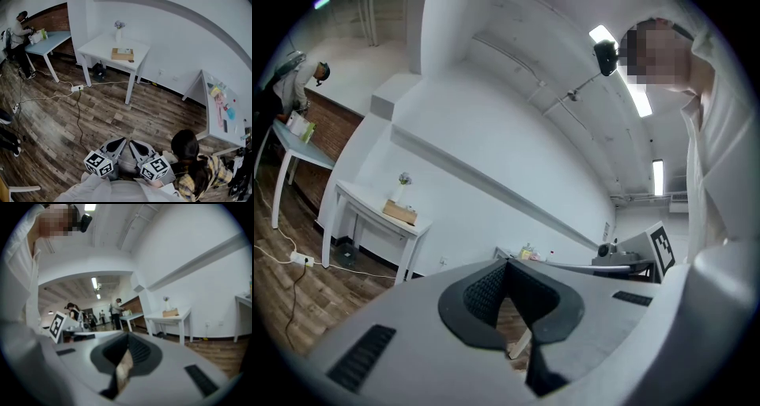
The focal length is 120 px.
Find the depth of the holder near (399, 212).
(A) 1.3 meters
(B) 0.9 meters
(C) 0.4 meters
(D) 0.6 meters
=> D
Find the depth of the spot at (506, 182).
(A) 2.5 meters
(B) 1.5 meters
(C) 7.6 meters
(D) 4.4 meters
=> B
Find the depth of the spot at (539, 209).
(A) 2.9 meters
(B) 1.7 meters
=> B
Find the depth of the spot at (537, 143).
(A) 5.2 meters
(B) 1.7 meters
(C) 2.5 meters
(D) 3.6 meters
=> B
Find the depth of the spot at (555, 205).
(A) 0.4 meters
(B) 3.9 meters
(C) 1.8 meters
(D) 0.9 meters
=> C
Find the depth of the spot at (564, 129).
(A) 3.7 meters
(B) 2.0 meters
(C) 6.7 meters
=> B
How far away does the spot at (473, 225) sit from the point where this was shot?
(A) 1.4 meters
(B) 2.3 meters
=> A
